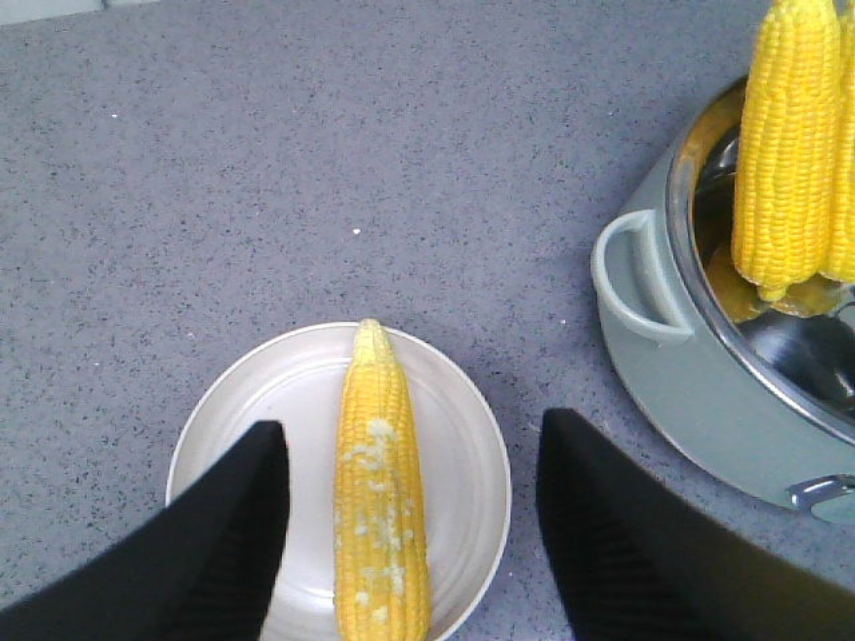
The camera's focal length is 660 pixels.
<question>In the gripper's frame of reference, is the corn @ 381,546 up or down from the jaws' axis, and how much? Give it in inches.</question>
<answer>Down by 6.9 inches</answer>
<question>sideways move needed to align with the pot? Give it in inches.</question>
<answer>Right by 6.3 inches</answer>
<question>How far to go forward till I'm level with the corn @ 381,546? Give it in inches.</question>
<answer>6.7 inches</answer>
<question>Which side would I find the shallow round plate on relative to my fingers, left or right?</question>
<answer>Left</answer>
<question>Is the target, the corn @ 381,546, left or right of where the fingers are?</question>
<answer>Left</answer>
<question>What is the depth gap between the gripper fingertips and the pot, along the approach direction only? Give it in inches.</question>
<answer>6.5 inches</answer>
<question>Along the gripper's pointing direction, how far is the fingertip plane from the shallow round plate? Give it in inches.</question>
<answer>10.5 inches</answer>
